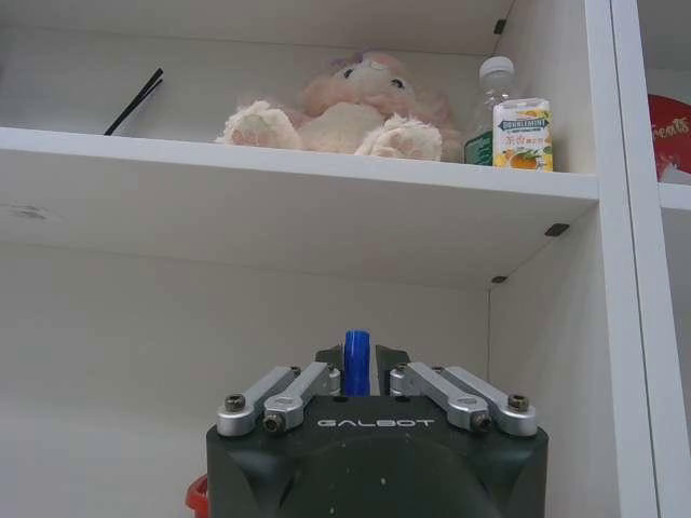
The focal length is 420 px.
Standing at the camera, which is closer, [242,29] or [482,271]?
[482,271]

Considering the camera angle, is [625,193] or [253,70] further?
[253,70]

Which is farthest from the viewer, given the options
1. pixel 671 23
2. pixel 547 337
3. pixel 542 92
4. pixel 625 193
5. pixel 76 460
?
pixel 671 23

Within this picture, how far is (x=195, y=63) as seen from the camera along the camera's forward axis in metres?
0.57

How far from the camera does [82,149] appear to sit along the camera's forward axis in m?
0.28

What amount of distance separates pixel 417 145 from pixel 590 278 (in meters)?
0.14

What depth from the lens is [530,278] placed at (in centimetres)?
35.0

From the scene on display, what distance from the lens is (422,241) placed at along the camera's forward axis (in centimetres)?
34.8

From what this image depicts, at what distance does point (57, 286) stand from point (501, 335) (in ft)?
1.61

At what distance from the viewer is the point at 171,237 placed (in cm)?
41.8

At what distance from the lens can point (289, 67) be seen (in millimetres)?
568

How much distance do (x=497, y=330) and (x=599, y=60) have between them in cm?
24.7

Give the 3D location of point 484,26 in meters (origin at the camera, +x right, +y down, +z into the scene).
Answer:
(0.175, -0.293, 0.520)

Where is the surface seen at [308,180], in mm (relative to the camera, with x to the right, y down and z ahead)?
(-22, -53, 274)

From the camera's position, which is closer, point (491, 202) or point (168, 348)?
point (491, 202)

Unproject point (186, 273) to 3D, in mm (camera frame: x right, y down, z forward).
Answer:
(-179, 13, 481)

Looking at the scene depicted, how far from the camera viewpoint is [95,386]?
445 mm

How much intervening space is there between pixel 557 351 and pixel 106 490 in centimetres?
43.3

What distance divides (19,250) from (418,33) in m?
0.56

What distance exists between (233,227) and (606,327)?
0.937 ft

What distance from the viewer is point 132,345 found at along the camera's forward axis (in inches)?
18.01

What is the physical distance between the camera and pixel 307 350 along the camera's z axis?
1.481 ft

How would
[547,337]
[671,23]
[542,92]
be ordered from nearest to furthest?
[547,337]
[542,92]
[671,23]
